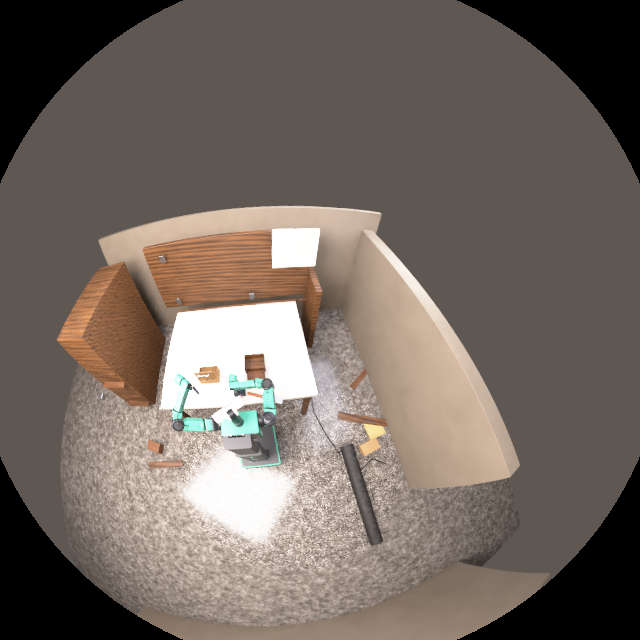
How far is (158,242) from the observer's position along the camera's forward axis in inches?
72.42

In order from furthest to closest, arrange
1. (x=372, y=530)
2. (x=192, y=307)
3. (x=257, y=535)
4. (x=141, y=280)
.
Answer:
(x=192, y=307)
(x=141, y=280)
(x=372, y=530)
(x=257, y=535)

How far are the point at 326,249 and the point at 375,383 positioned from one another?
1.836 metres

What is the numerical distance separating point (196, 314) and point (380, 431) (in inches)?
102.16

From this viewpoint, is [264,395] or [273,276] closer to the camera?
[264,395]

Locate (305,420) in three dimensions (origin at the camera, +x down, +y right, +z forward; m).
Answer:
(1.168, -0.168, 2.243)

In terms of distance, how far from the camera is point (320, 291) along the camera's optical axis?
2160 millimetres

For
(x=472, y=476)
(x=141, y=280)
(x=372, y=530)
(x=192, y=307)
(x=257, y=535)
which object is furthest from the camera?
(x=192, y=307)

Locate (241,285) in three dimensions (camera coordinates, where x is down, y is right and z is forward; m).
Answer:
(-0.399, -0.908, 2.290)

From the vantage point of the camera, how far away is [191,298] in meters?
2.207

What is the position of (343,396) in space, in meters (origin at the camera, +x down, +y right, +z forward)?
(0.962, 0.296, 2.508)

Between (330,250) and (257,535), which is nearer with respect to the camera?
(257,535)

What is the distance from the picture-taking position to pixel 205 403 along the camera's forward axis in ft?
5.030

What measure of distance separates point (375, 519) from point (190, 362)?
99.97 inches

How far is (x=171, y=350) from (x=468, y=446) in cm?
282.5

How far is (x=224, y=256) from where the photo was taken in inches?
76.78

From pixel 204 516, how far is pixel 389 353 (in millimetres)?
2765

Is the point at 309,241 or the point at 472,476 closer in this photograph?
the point at 472,476

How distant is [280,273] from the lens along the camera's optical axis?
231.3 centimetres

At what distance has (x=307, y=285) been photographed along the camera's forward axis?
99.09 inches

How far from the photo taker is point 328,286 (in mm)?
3110

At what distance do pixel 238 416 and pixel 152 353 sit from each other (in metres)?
2.028

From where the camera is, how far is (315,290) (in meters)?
2.165
